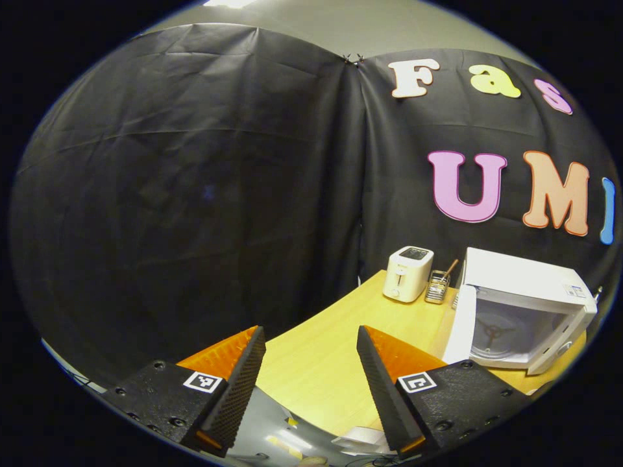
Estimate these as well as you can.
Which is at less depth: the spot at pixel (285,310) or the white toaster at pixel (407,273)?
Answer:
the white toaster at pixel (407,273)
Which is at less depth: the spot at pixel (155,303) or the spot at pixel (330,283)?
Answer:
the spot at pixel (155,303)
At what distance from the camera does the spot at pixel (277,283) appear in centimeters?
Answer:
about 69.5 cm
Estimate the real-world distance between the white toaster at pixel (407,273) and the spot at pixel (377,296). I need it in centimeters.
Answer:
about 15.0 cm
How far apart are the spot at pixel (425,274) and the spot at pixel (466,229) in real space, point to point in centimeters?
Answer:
about 26.8 cm
